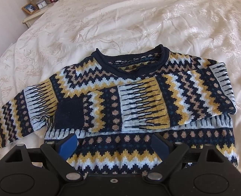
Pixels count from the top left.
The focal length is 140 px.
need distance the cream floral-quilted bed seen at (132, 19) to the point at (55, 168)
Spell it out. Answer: fifty-five centimetres
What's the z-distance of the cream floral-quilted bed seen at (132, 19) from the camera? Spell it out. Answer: forty-eight centimetres
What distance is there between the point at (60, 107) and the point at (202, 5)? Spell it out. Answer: eighty-five centimetres
